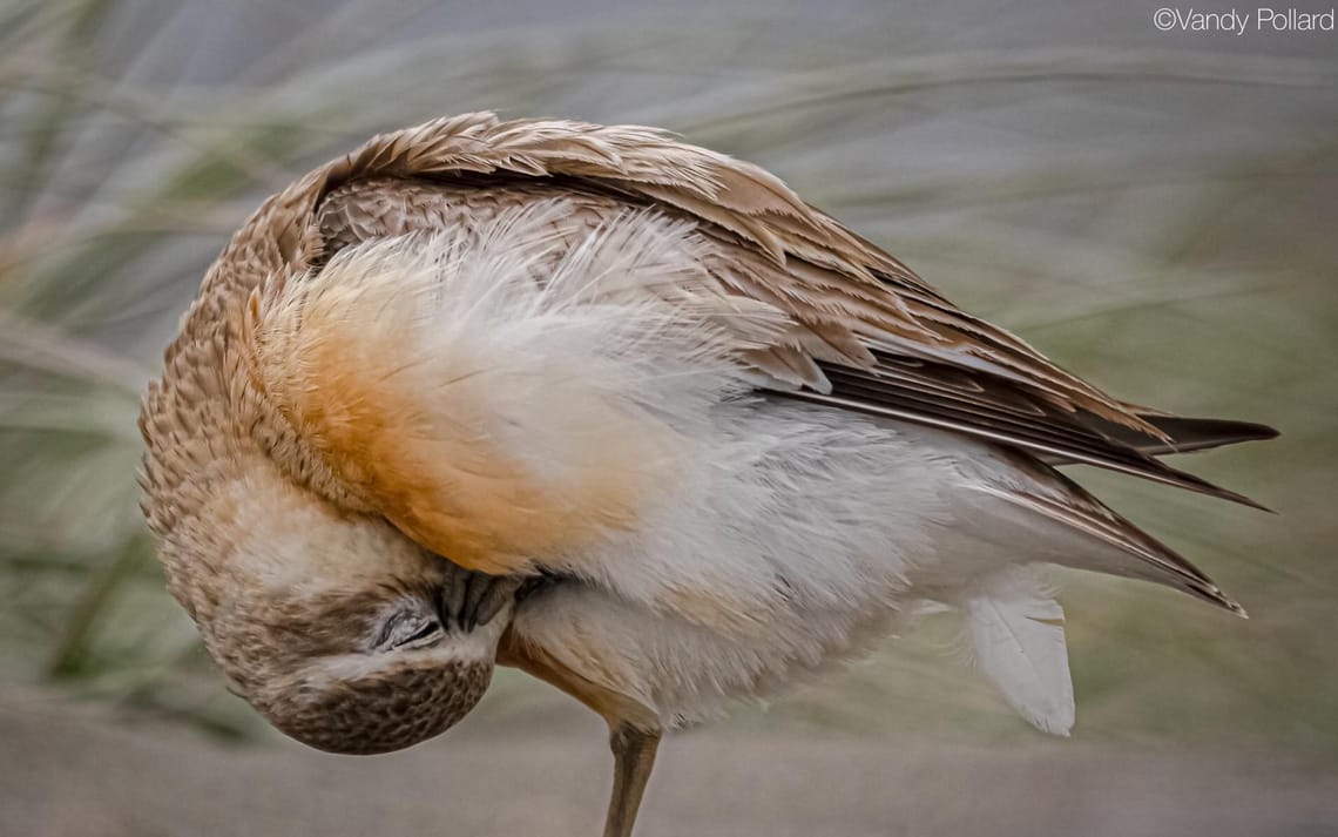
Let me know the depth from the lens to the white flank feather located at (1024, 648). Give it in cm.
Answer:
35.2cm
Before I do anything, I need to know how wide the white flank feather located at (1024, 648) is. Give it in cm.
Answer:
1.5cm
